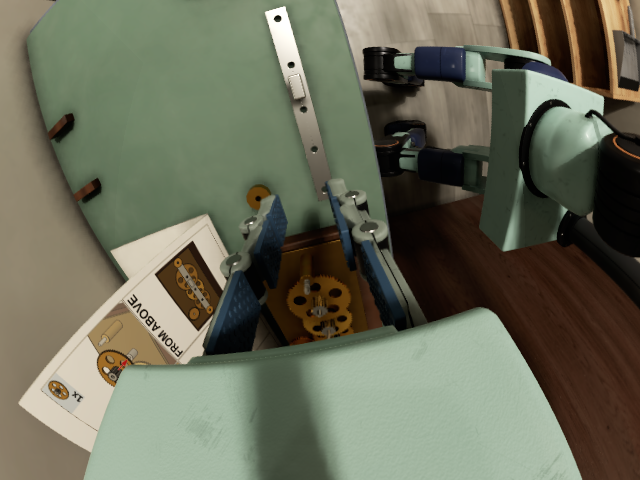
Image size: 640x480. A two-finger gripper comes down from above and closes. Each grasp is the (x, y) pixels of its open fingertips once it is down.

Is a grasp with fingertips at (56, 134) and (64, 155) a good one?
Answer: No

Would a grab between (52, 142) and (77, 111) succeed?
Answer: No

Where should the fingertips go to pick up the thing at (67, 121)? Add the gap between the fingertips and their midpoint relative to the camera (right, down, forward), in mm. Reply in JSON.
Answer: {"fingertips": [[59, 115], [67, 136]], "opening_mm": 34, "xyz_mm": [-340, -151, 202]}

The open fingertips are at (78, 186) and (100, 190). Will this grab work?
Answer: No

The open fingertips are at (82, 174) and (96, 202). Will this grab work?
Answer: Yes

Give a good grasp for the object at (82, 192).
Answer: [[84, 177], [94, 199]]

